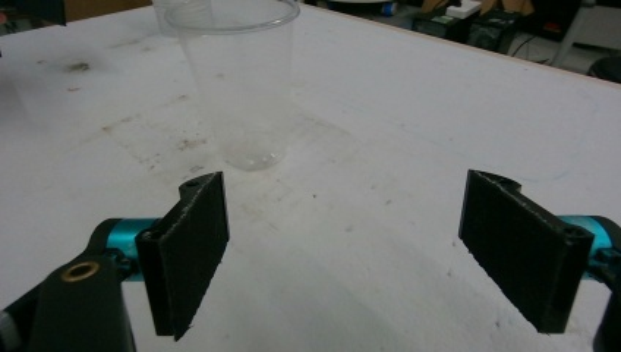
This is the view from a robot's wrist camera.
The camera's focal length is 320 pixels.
point (210, 236) distance to camera: 86 millimetres
depth reading for point (211, 150): 229 millimetres
point (412, 213) depth (from camera): 186 millimetres
point (429, 313) depth from viewpoint: 142 millimetres
greater camera distance (point (248, 326), point (296, 231)): point (296, 231)
distance between point (248, 326) and point (210, 236): 71 millimetres
depth of point (100, 245): 71 millimetres
Distance (point (211, 150), point (412, 213)): 143 millimetres
